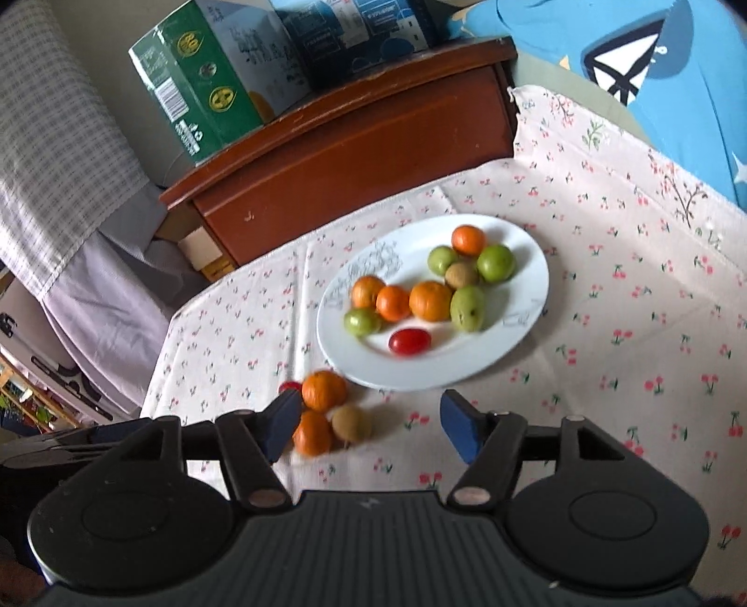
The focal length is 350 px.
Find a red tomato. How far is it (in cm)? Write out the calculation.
Pixel: (410, 341)
Edge pixels: (388, 342), (431, 342)
Size in the image = 431 - 388 = 43 px
Physical size ≈ 3.2 cm
Distance from the camera = focal length * physical size / size in the image = 350 * 3.2 / 43 = 26.0 cm
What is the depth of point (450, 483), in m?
0.18
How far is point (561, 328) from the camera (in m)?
0.22
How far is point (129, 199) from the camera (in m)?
0.56
